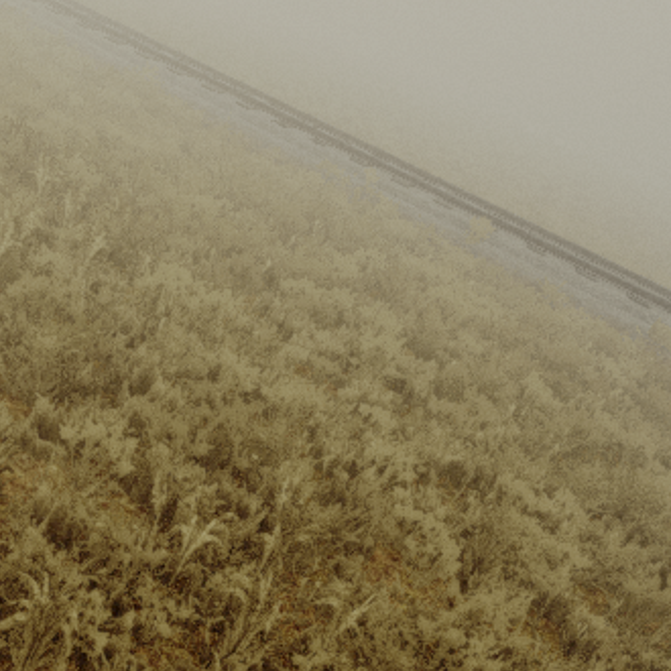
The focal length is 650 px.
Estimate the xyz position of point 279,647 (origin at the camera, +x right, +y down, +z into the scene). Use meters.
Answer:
(-0.38, 1.90, 4.14)

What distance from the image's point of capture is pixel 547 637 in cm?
563

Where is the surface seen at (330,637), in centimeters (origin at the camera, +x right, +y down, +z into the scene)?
(-7, 181, 413)

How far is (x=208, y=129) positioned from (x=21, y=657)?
42.0 feet

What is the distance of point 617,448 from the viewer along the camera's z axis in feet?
28.9

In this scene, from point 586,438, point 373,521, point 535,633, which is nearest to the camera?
point 373,521

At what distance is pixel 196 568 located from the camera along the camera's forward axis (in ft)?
13.0

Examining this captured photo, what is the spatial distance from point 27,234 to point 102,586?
387 centimetres

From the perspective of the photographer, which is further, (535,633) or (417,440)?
(417,440)

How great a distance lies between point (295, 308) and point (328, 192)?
527cm

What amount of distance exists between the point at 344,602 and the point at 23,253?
456 cm

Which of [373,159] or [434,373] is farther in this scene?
[373,159]

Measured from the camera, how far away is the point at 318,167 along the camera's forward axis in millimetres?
14160

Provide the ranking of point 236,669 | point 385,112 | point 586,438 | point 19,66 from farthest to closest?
point 385,112 > point 19,66 > point 586,438 > point 236,669

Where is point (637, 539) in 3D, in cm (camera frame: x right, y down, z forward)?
(272, 188, 694)

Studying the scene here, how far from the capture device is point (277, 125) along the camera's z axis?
1546 centimetres

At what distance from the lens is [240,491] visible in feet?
16.0

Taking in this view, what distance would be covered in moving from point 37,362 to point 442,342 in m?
5.50

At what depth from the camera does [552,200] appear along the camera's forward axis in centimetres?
2589

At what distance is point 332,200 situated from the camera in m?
12.3

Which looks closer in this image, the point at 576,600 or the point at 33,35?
the point at 576,600

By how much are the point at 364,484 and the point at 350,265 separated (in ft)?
15.3
